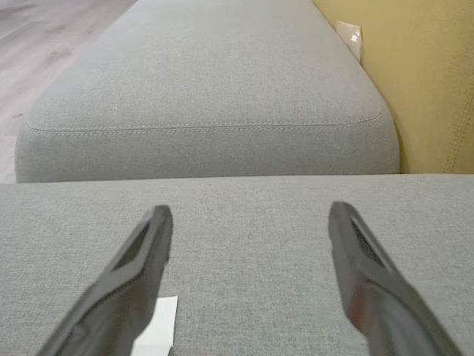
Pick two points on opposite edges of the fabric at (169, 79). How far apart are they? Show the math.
True size ≈ 49.5 cm
Edge pixels: (55, 82), (365, 74)
Size in pixels = √((365 − 55)² + (82 − 74)²) = 310 px
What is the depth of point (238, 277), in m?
0.245
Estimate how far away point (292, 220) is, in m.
0.296
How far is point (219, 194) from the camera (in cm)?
33.6
